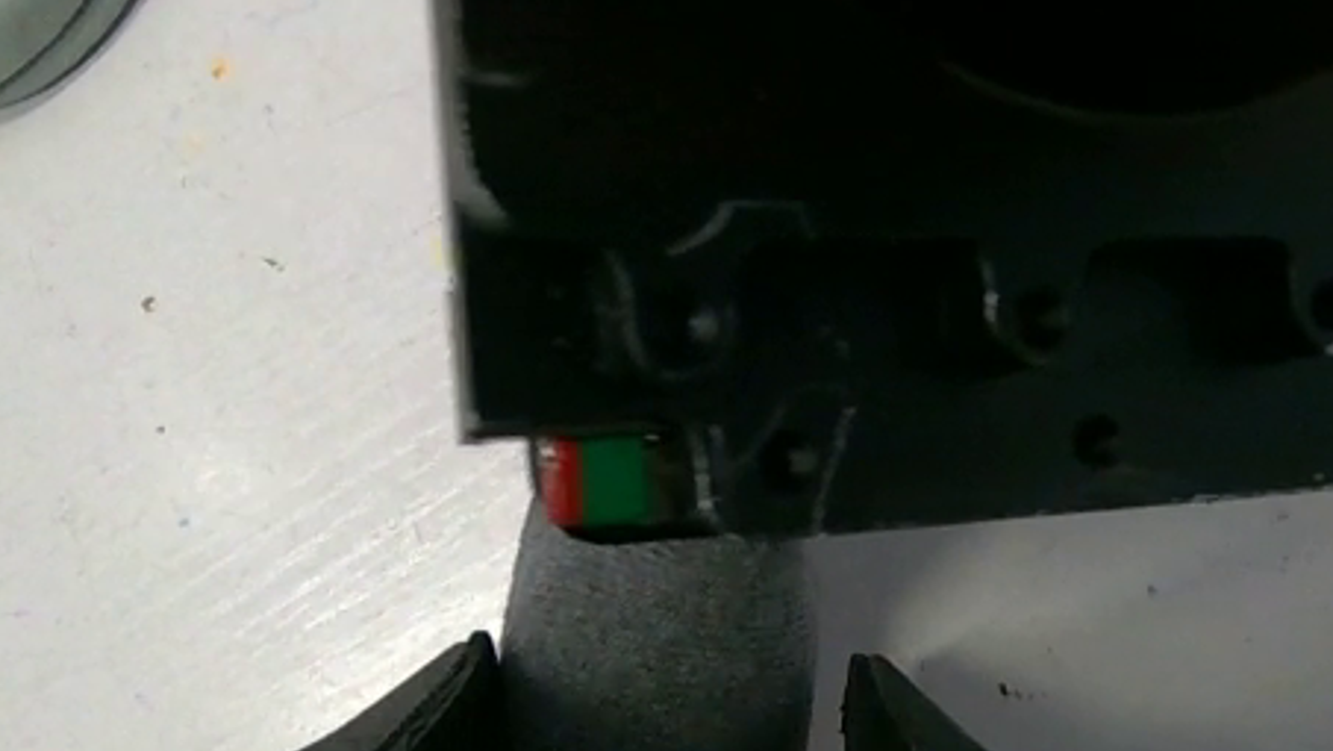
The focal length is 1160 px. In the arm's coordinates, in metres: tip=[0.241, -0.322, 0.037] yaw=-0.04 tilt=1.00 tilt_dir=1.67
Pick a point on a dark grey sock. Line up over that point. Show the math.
Dark grey sock: at (654, 661)
Spot straight below the gripper: (673, 674)
Error right in the picture ~ 0.001 m
Error up in the picture ~ 0.002 m
Picture right, in the arm's axes = (cos(yaw), sin(yaw)) = (cos(-0.04), sin(-0.04)) = (0.999, -0.040)
Picture up, in the arm's axes = (-sin(yaw), cos(yaw)) = (0.040, 0.999)
Move = error right * picture right + error up * picture up = 0.001 * (0.999, -0.040) + 0.002 * (0.040, 0.999) = (0.001, 0.002) m
New position = tip + move = (0.241, -0.322) + (0.001, 0.002) = (0.242, -0.320) m
Distance to move = sqrt(0.001**2 + 0.002**2) = 0.002 m
Lined up before moving (within 0.02 m)? 0.002 < 0.02, so yes
